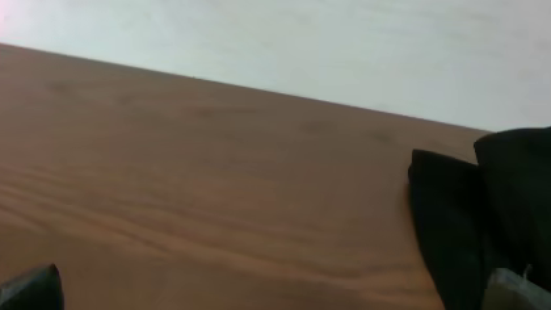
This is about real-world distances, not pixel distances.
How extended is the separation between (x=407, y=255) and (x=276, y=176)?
0.486 ft

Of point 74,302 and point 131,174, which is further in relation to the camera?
point 131,174

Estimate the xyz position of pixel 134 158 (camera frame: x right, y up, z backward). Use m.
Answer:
(-0.143, -0.003, -0.432)

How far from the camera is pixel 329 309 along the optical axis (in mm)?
307

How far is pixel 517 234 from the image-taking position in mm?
306

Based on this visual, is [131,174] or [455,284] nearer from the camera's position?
[455,284]

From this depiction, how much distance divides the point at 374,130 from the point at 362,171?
4.26 inches

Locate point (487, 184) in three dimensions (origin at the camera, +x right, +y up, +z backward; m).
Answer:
(0.180, -0.025, -0.361)

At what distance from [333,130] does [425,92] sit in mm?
155

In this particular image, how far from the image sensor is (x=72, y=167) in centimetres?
40.4

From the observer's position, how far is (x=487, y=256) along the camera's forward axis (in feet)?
1.139

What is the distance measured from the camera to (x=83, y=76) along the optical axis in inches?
22.67

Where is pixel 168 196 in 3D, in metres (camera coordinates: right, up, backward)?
(-0.097, -0.037, -0.388)

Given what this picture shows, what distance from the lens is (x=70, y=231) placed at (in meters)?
0.333

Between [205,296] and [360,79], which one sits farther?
[360,79]

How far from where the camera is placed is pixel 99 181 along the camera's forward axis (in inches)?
15.38

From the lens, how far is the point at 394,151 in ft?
1.697

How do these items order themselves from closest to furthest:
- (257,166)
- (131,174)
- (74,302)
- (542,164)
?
(74,302) < (542,164) < (131,174) < (257,166)

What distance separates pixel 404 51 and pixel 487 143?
0.220 m

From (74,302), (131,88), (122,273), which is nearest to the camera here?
(74,302)

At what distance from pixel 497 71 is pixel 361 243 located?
35.0 cm

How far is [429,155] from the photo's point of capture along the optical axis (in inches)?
17.77

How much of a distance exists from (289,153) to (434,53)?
25.2 cm
